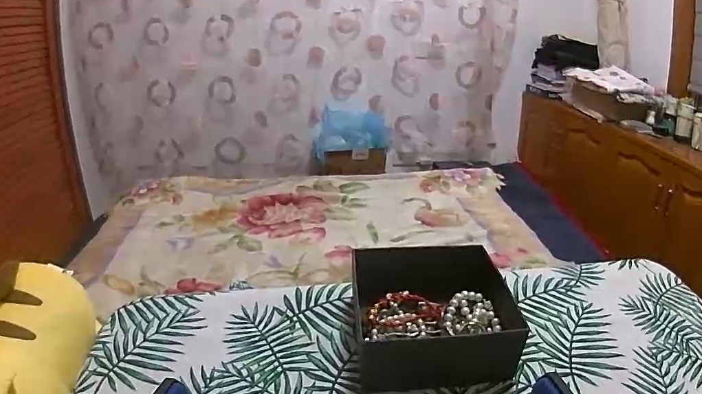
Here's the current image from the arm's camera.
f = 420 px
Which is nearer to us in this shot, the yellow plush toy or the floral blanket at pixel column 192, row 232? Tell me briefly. the yellow plush toy
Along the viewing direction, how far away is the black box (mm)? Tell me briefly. 304 mm or so.
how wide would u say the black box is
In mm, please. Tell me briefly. Close to 143 mm.
